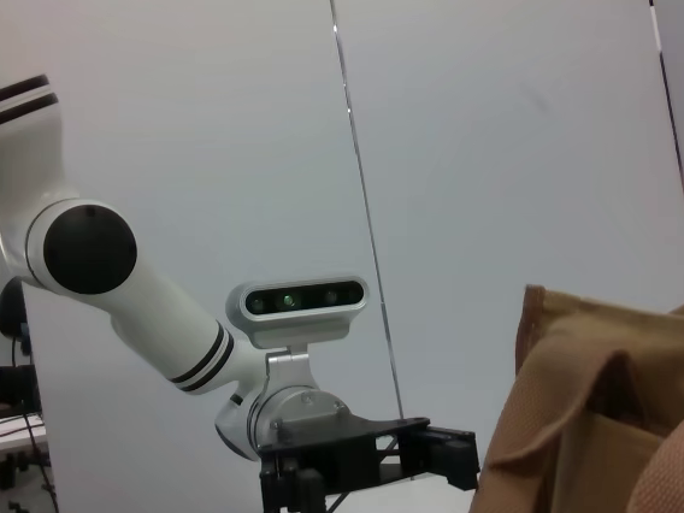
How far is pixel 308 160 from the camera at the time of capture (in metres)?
0.842

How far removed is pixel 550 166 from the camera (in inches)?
34.78

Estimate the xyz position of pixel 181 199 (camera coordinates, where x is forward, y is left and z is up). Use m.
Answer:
(0.820, 0.180, 0.064)

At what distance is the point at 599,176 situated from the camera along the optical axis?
892mm

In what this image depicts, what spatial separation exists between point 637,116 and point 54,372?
2.434 feet

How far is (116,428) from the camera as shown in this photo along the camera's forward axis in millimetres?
803

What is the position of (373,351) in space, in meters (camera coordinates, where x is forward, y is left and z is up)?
(0.853, -0.037, -0.111)

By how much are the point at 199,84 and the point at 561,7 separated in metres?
0.443

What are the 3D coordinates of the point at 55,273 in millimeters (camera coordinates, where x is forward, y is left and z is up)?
(450, 173, -11)

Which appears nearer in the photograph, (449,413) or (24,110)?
(24,110)

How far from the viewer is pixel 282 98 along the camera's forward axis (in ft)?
2.747

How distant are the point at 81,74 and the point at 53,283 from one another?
0.428 metres

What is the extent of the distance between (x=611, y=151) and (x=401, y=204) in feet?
0.888

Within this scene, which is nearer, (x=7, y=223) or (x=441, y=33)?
(x=7, y=223)

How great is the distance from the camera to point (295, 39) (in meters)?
0.839

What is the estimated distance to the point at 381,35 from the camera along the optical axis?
0.854 m

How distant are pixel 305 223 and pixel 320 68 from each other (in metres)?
0.180

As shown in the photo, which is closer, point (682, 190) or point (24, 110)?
point (24, 110)

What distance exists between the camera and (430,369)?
2.828 feet

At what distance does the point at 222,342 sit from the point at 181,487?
0.347 metres

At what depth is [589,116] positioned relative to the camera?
0.889m
